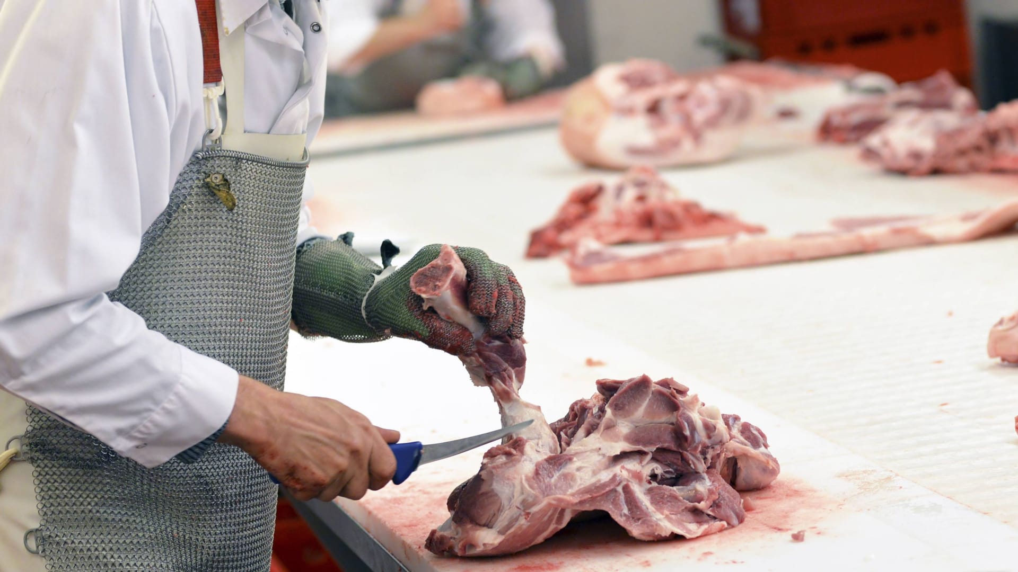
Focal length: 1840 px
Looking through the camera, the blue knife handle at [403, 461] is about one hundred thirty-two centimetres away.
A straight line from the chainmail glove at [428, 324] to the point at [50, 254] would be thirty-three centimetres long.
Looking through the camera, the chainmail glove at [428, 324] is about one hundred forty-three centimetres away.
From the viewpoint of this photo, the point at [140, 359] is one hundred twenty-two centimetres away.
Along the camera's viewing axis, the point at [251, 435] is one hundred twenty-six centimetres out.
